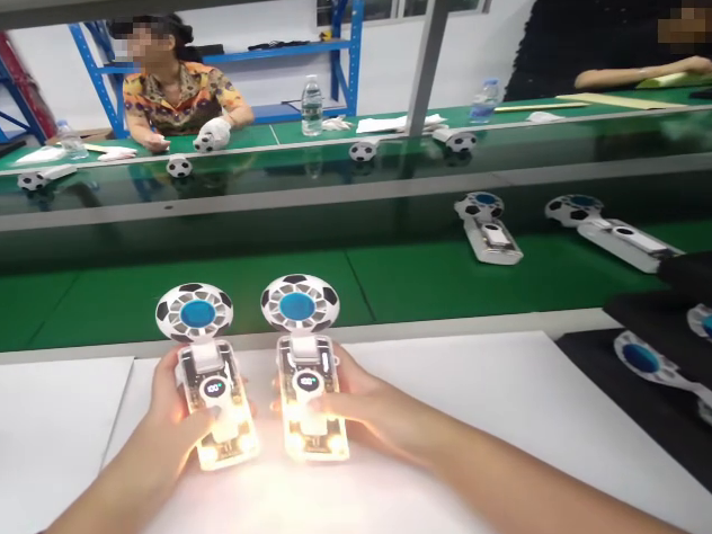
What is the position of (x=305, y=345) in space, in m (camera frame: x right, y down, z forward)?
(-0.043, 0.084, 0.305)

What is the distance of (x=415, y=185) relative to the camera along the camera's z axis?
2.521ft

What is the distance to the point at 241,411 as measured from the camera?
28.8cm

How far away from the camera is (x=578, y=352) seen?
427 mm

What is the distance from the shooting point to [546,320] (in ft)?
1.57

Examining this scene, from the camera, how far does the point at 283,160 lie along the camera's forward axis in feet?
3.86

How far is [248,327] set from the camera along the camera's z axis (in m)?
0.42

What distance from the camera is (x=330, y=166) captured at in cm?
130.3

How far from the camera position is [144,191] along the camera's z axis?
10.659 feet

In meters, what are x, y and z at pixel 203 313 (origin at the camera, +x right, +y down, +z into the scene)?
(-0.119, 0.051, 0.272)

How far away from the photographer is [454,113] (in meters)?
1.28
